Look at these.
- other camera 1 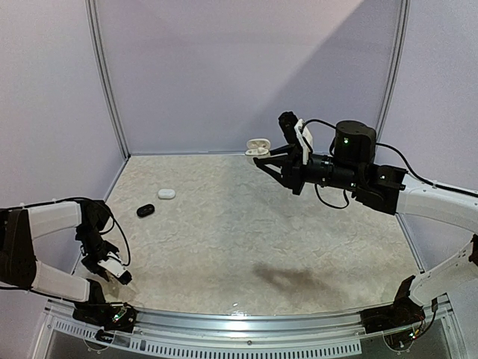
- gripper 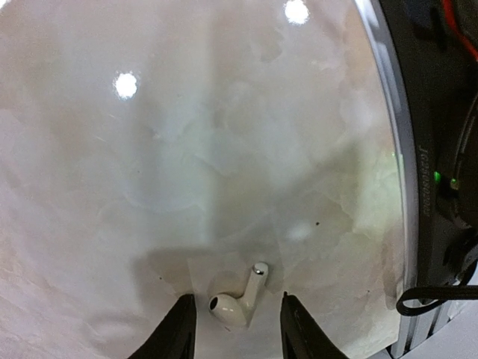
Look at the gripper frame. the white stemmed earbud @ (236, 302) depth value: 3.6 inches
